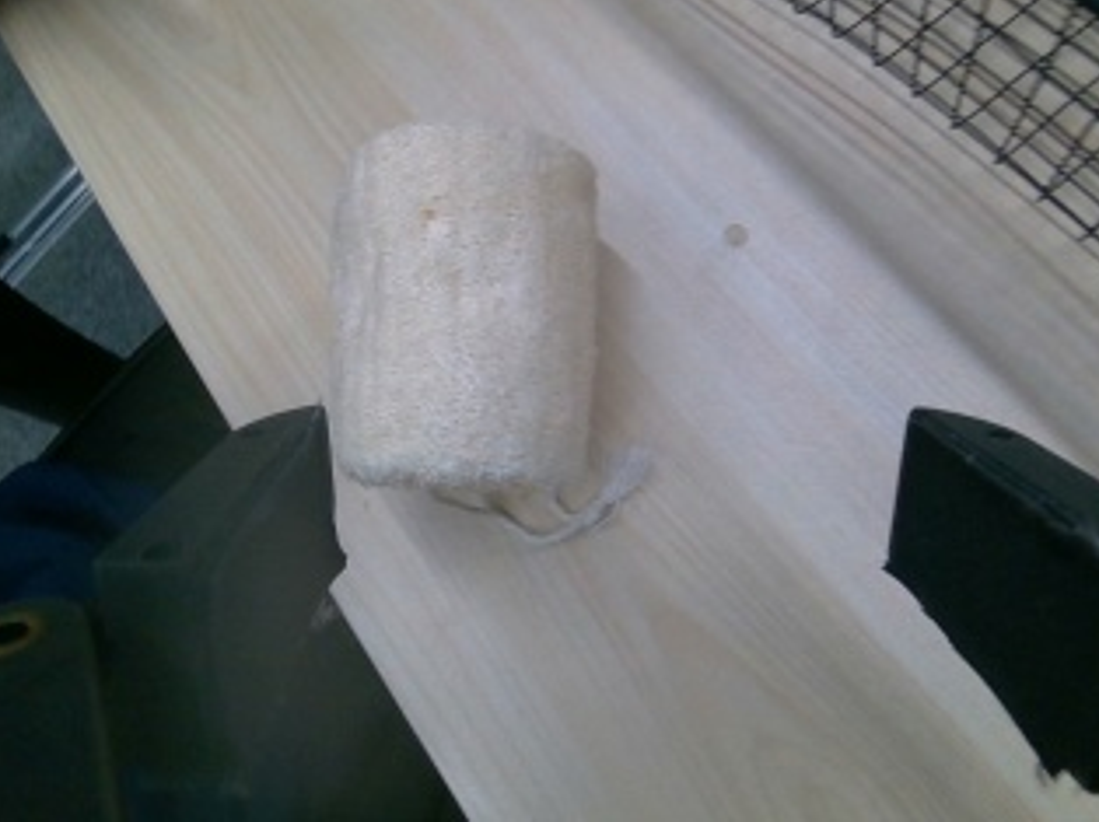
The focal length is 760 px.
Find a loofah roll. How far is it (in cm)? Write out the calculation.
Position in the image: (467, 334)
Edges: (333, 358), (598, 311)
Span in the image = sqrt((598 - 333)**2 + (358 - 311)**2) = 269 px
True span ~ 6.0 cm
Distance from the camera = focal length * true span / span in the image = 760 * 6.0 / 269 = 17.0 cm
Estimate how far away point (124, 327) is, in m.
1.066
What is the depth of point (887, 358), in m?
0.185
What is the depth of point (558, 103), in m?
0.227
